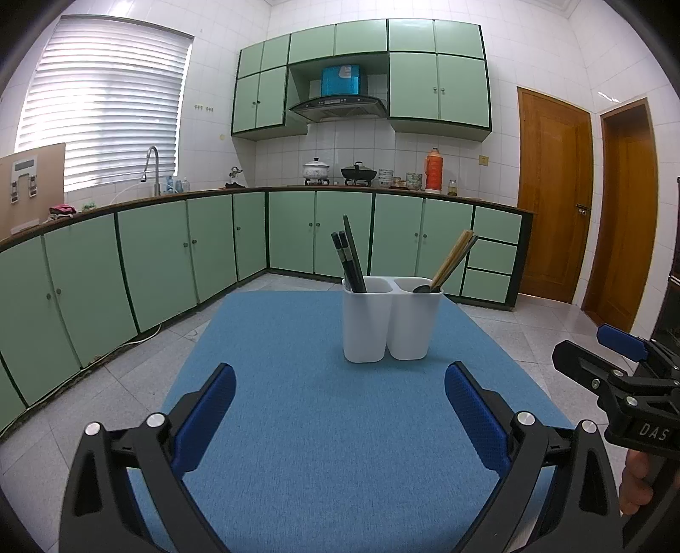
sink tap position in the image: (157, 173)
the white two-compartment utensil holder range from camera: 0.39 m.
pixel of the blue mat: (323, 426)
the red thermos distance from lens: 1.64 m.
